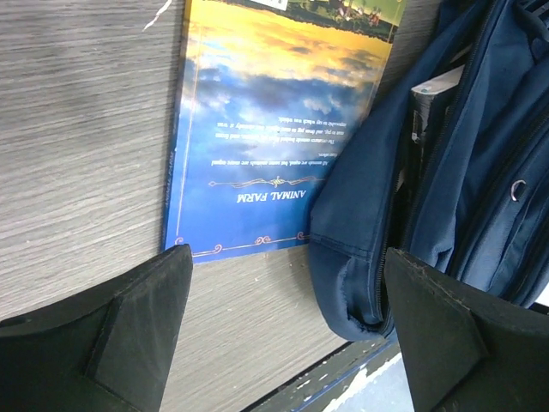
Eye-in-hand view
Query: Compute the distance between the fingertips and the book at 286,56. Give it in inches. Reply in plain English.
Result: 5 inches.
